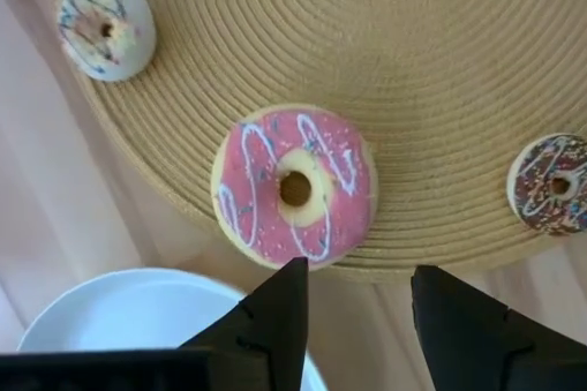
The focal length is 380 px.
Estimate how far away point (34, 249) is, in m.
0.23
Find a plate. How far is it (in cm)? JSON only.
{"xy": [136, 309], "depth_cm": 21.9}
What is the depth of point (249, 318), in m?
0.07
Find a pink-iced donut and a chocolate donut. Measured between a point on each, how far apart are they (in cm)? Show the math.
Pink-iced donut: pixel (293, 140), depth: about 17.2 cm
Chocolate donut: pixel (562, 178), depth: about 17.5 cm
Difference across the image: about 12.7 cm
Depth difference = 17.5 - 17.2 = 0.3 cm
Total distance = sqrt(difference across the image^2 + depth difference^2) = sqrt(12.7^2 + 0.3^2) = 12.7 cm
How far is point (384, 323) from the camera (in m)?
0.21
